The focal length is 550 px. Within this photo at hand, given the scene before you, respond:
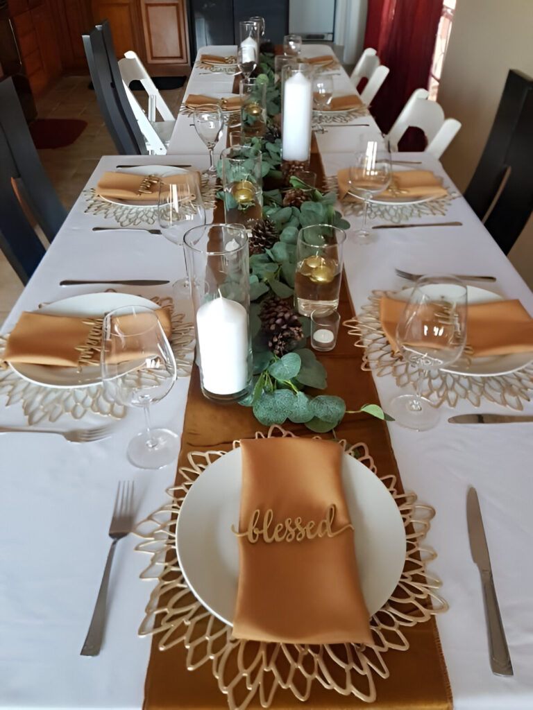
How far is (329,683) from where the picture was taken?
0.48 m

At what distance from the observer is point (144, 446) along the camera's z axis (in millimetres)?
721

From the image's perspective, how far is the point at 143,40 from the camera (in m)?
5.14

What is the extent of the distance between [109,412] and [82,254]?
49cm

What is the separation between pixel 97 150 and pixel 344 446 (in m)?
3.58

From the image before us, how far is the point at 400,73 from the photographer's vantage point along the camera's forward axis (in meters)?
3.46

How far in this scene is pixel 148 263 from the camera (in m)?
1.11

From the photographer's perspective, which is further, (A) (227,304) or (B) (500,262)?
(B) (500,262)

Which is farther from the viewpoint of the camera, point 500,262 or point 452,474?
point 500,262

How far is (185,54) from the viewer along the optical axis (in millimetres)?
5207

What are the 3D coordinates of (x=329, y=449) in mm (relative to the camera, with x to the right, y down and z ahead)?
(75, 113, 655)

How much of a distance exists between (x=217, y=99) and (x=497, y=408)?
1.73 meters

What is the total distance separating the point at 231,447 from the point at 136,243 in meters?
0.63

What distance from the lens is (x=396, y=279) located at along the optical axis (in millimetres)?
1067

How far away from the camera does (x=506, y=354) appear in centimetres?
85

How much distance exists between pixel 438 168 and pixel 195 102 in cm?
97

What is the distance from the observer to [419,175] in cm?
143

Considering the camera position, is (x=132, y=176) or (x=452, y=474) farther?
(x=132, y=176)

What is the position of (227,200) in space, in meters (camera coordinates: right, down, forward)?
(-0.08, -0.32, 1.13)

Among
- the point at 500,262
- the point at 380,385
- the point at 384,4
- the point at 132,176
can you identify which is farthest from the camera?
the point at 384,4

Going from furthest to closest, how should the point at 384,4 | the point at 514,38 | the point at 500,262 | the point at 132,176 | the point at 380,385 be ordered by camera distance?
the point at 384,4 > the point at 514,38 > the point at 132,176 > the point at 500,262 > the point at 380,385

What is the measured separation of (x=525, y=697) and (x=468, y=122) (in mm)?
2910

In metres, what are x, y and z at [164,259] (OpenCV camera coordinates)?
(-0.21, -0.19, 1.12)
